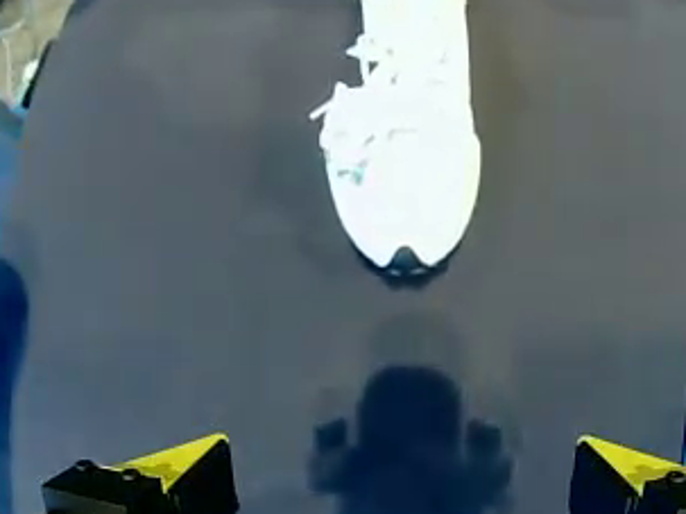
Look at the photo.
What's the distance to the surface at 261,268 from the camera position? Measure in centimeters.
35.2
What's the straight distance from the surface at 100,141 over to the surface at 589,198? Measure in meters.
0.427
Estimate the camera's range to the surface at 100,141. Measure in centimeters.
40.1
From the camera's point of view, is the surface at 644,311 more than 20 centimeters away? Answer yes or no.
yes
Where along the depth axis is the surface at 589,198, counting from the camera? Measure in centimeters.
32.4
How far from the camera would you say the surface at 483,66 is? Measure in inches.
14.0
